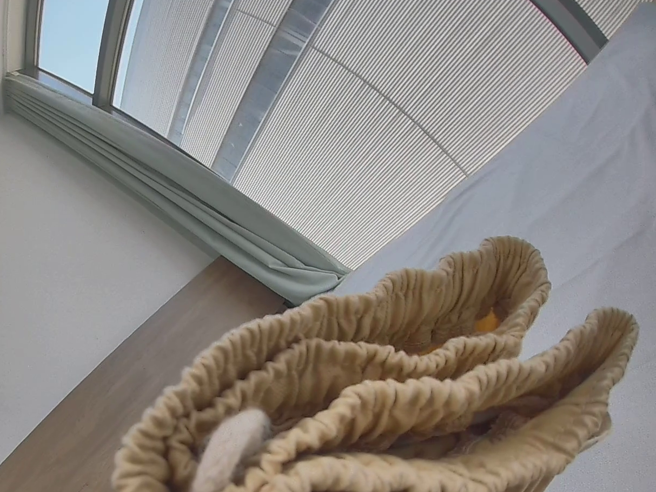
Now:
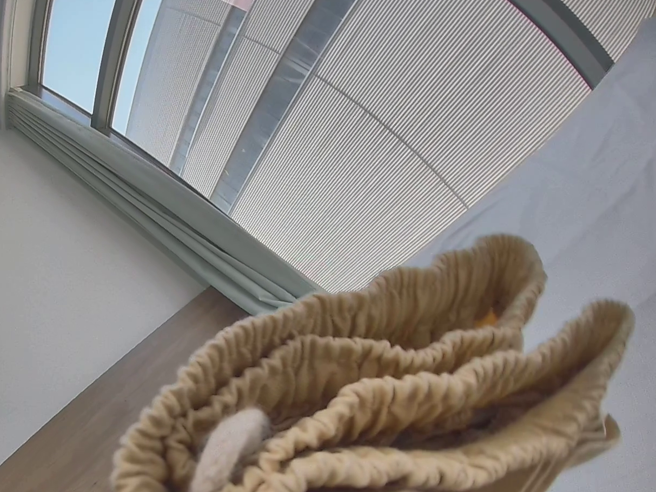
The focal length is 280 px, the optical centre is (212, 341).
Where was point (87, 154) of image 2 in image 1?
[91, 132]
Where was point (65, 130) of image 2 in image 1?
[66, 110]
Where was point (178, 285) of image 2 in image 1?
[188, 256]
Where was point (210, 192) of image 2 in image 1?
[210, 166]
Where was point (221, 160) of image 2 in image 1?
[219, 133]
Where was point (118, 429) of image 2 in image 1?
[139, 396]
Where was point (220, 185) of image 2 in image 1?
[218, 159]
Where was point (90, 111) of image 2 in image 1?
[90, 90]
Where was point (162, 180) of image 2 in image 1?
[168, 154]
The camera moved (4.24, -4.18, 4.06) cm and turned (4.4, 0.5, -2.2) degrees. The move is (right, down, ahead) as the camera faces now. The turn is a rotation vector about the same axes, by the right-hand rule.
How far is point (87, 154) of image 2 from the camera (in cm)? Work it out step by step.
Match in image 1: (91, 132)
Lens distortion: too large to triangulate
Depth by eye ≈ 124.6 cm
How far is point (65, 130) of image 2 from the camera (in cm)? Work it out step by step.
Match in image 1: (66, 110)
Lens distortion: too large to triangulate
Depth by eye ≈ 122.1 cm
